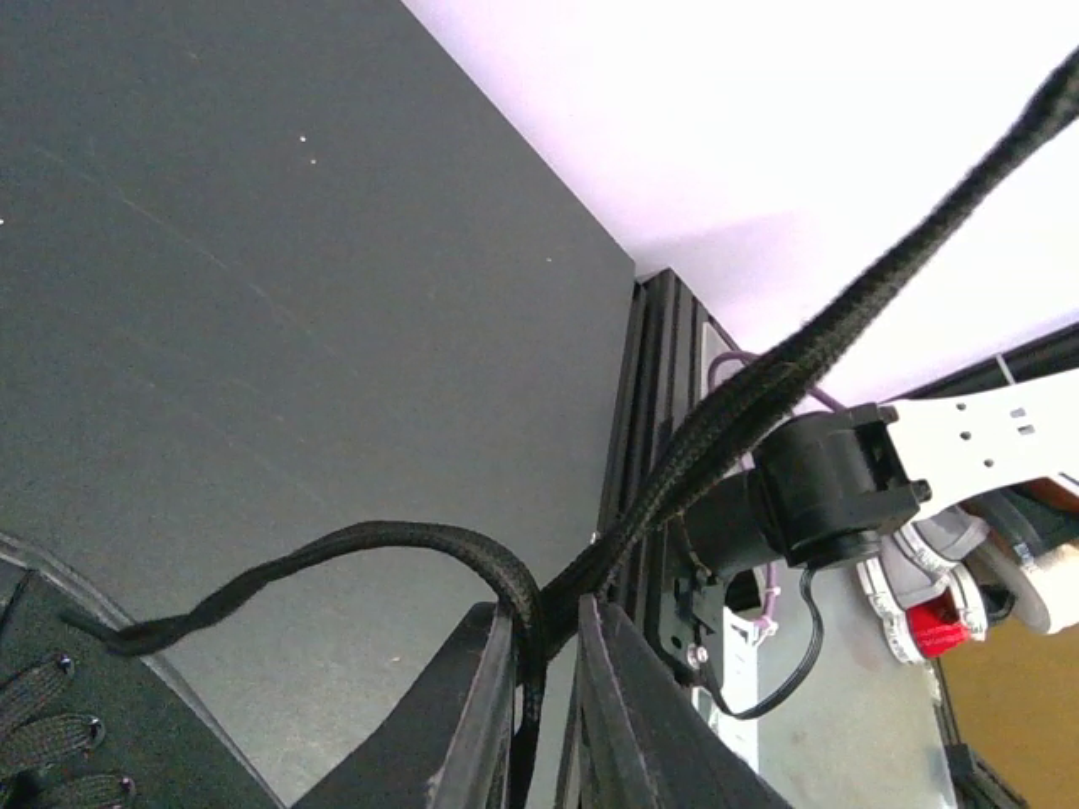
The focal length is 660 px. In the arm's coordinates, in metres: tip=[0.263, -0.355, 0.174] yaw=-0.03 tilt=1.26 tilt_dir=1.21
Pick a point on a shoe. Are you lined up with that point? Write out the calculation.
Shoe: pixel (103, 728)
Where the gripper would land if lowered straight down: (190, 758)
Gap right in the image ≈ -0.023 m
Gap up in the image ≈ 0.002 m
Image right, in the arm's axes = (cos(yaw), sin(yaw)) = (cos(-0.03), sin(-0.03)) = (1.000, -0.030)
Image up, in the arm's axes = (-sin(yaw), cos(yaw)) = (0.030, 1.000)
Move = gap right × image right + gap up × image up = -0.023 × (1.000, -0.030) + 0.002 × (0.030, 1.000) = (-0.023, 0.003) m
Goal = tip + move = (0.263, -0.355) + (-0.023, 0.003) = (0.240, -0.352) m
Distance to move = √((-0.023)² + 0.003²) = 0.023 m
Lined up (within 0.02 m)? 0.023 ≥ 0.02, so no
